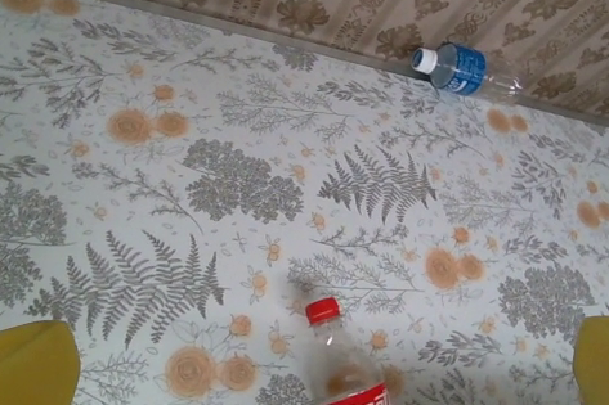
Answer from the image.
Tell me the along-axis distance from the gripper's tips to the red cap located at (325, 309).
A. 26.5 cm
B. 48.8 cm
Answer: A
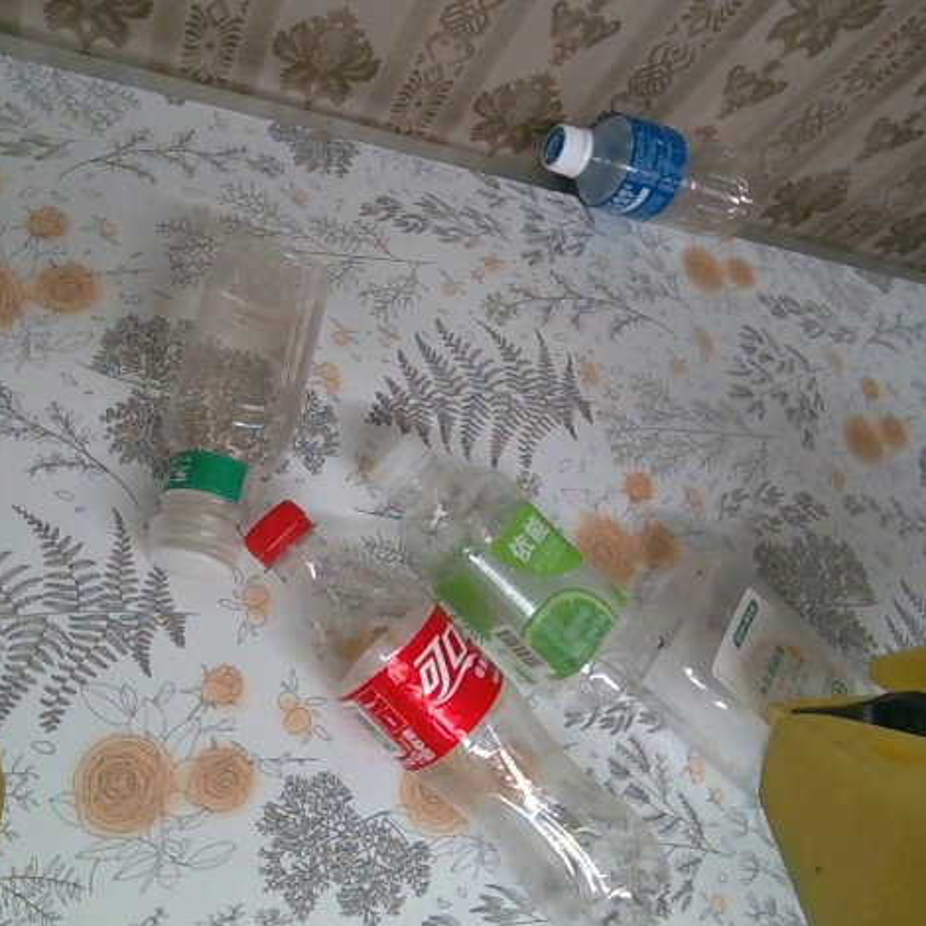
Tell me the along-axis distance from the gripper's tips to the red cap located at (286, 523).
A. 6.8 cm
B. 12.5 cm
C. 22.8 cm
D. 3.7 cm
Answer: C
